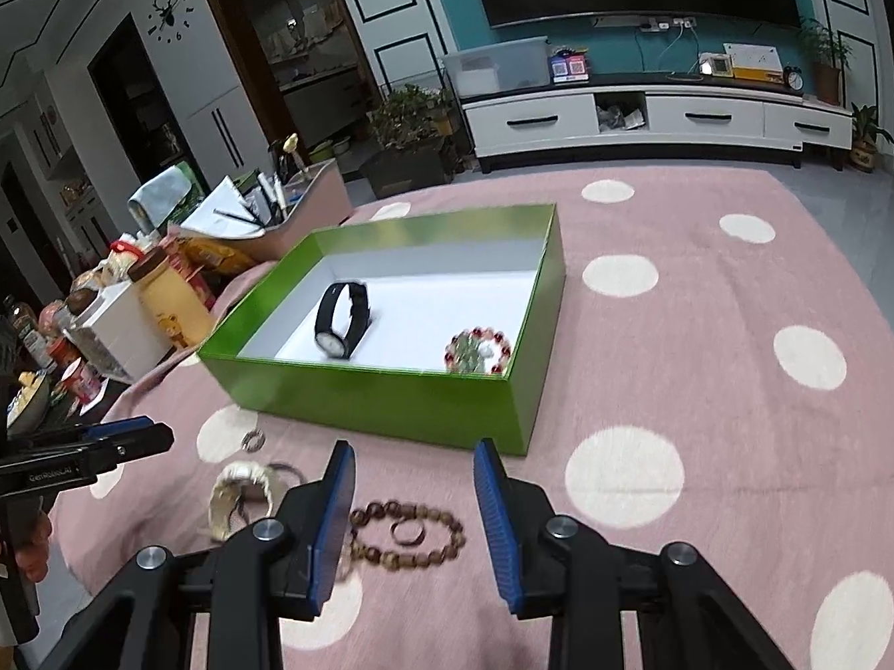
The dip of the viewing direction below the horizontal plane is 39 degrees.
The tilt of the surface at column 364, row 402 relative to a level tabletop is 89 degrees.
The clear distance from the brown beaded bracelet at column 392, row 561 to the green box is 4.2 cm.
